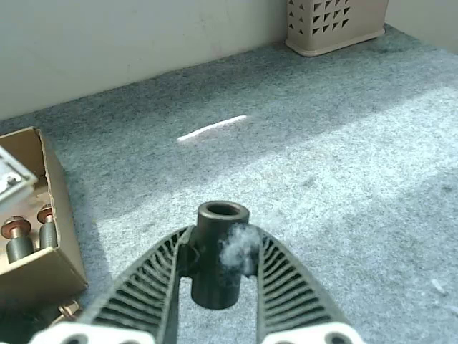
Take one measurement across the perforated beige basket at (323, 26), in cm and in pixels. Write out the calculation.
Real span: about 14.0 cm
Edges: (288, 28), (383, 28)
Span in pixels = 383 - 288 = 95 px
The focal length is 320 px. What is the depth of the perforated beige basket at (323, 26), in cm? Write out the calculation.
Distance = focal length * real span / span in pixels = 320 * 14.0 / 95 = 47.2 cm
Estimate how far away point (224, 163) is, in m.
0.315
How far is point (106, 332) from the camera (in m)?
0.071
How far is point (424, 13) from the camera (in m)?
0.558
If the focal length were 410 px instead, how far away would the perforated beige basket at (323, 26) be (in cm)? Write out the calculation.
Distance = focal length * real span / span in pixels = 410 * 14.0 / 95 = 60.4 cm
